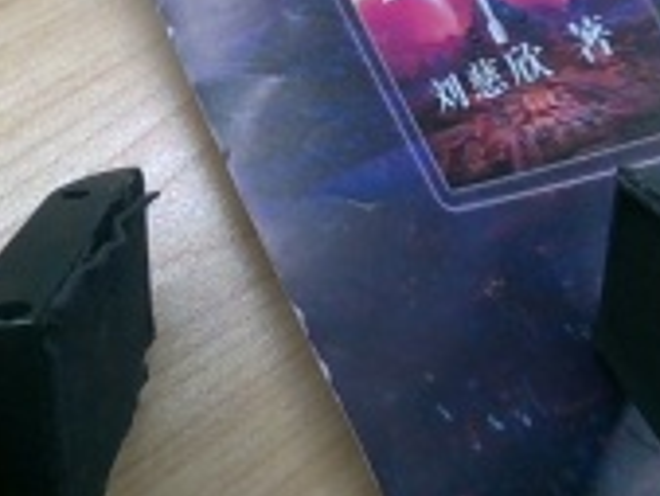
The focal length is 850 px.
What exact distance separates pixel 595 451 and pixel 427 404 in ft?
0.06

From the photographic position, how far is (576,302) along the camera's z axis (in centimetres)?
9.3

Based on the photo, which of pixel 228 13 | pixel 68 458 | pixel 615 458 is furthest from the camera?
pixel 228 13

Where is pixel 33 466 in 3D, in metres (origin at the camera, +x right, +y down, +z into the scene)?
(-0.022, 0.016, 0.063)

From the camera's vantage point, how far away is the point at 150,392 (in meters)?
0.10

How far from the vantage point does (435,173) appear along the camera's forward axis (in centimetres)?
10.1

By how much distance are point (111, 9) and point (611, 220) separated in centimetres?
8.1

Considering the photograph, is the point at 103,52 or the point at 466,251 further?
the point at 103,52

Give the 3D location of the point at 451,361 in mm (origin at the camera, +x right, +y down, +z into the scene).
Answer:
(13, 12, 93)

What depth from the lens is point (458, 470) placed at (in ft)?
0.30

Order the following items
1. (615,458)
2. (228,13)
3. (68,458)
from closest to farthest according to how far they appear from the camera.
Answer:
(68,458), (615,458), (228,13)

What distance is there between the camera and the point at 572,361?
91 millimetres

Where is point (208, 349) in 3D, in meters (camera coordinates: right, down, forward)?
(-0.015, 0.013, 0.107)

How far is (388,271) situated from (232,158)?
0.03 meters

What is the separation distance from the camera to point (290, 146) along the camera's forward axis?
0.10 meters

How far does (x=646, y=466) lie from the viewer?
87mm

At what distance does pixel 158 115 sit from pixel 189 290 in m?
0.03

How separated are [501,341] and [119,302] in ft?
0.13

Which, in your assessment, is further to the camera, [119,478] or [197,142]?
[197,142]

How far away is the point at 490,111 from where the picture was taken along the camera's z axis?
0.10 meters

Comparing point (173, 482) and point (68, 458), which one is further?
point (173, 482)

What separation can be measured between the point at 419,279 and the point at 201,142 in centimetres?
4.1

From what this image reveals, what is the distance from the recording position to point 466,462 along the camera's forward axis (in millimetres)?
90
